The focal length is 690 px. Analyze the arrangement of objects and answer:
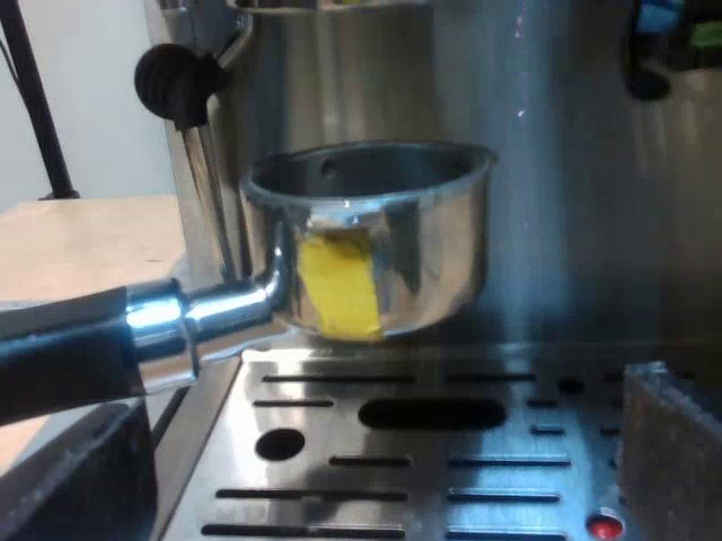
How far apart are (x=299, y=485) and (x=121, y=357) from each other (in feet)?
0.331

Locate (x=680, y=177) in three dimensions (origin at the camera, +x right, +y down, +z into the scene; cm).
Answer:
(11.5, -3.9, 25.8)

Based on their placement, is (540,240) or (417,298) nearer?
(417,298)

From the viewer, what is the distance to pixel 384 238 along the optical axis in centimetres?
14.4

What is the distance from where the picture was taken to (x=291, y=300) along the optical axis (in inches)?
6.21

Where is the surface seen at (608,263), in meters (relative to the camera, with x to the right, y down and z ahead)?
(0.094, -0.008, 0.275)

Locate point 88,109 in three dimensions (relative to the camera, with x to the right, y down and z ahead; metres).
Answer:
(-0.413, -0.254, 1.016)

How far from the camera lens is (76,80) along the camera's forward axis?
0.989 meters

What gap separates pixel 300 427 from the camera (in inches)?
10.50

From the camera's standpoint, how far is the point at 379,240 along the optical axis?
14.4cm

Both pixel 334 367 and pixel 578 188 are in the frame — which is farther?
pixel 334 367

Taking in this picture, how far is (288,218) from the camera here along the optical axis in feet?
0.483

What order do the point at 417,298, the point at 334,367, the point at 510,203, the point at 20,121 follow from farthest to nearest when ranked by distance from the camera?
the point at 20,121 > the point at 334,367 > the point at 510,203 > the point at 417,298

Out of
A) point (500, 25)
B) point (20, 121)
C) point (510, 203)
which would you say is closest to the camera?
point (500, 25)

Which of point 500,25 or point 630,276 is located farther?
point 630,276

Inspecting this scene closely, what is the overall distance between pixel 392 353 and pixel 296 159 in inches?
5.39

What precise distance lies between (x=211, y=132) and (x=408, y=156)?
110mm

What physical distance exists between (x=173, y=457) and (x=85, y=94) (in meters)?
0.878

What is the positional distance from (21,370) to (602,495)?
17.5cm

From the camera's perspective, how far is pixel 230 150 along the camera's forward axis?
10.66 inches

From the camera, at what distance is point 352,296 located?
15.0cm

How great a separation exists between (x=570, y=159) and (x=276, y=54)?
0.115 meters

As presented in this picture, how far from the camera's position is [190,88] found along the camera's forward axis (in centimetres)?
24.9
